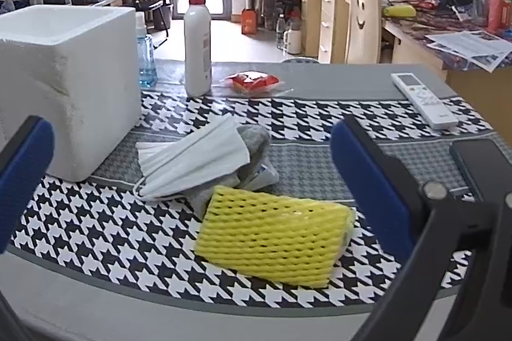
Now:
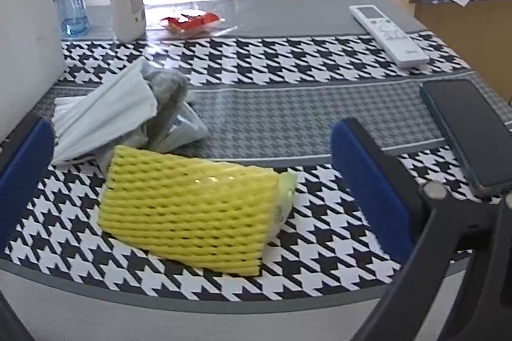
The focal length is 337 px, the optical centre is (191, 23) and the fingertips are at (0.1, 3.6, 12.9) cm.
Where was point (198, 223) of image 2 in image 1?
[283, 246]
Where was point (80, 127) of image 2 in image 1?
[173, 169]
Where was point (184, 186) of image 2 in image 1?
[274, 217]
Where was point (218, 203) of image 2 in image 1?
[301, 230]
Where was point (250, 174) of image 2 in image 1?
[327, 207]
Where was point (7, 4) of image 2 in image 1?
[107, 56]
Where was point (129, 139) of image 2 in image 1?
[224, 181]
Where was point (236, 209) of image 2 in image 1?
[315, 235]
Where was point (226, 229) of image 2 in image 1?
[306, 250]
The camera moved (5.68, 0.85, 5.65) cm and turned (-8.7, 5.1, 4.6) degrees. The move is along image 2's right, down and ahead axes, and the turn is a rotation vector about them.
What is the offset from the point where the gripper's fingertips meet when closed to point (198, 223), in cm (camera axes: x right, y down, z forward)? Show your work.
Same point in image 1: (283, 246)
Lens distortion: too large to triangulate
Depth ≈ 17.4 cm
Right of the camera ≈ 0.4 cm
Down from the camera ≈ 11.9 cm
Offset = (right, down, depth) - fingertips = (0.4, 11.9, 17.4) - (0.1, 3.6, 12.9) = (0.3, 8.3, 4.5) cm
Is that point where the fingertips would close? no
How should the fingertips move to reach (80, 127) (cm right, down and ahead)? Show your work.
Same point in image 1: (173, 169)
Lens distortion: too large to triangulate
Depth ≈ 25.2 cm
Right of the camera ≈ -8.9 cm
Down from the camera ≈ 8.4 cm
Offset = (right, down, depth) - fingertips = (-8.9, 8.4, 25.2) - (0.1, 3.6, 12.9) = (-9.0, 4.8, 12.3) cm
Is that point where the fingertips would close? no
